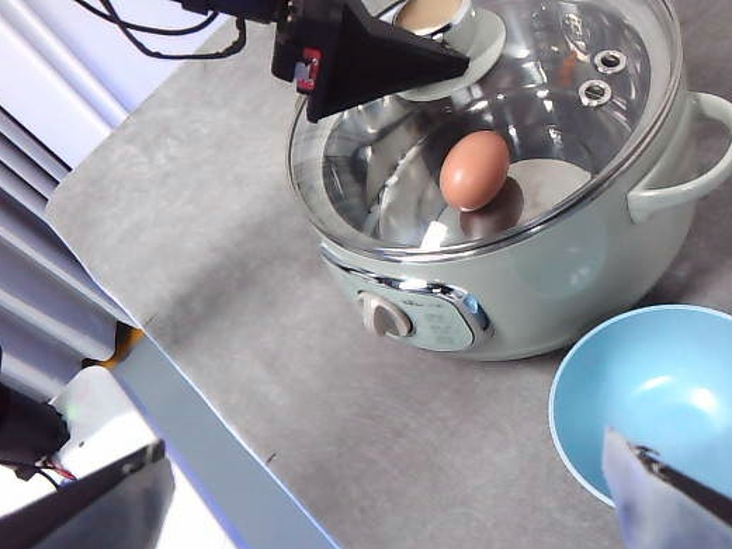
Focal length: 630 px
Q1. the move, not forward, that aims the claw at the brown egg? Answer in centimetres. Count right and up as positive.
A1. 5.3, 2.3

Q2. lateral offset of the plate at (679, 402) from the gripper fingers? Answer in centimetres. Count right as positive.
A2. 16.6

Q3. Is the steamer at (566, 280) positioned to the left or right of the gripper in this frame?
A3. right

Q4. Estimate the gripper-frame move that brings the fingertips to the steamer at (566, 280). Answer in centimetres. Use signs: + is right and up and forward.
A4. 9.4, -2.4, 21.7

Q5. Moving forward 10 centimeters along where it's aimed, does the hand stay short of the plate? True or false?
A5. true

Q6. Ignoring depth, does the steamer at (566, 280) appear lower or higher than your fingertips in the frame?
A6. higher

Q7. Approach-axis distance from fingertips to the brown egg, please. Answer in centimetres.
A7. 31.5

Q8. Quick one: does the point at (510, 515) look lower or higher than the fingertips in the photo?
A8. lower

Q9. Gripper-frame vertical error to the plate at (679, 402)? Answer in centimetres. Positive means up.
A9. -9.8

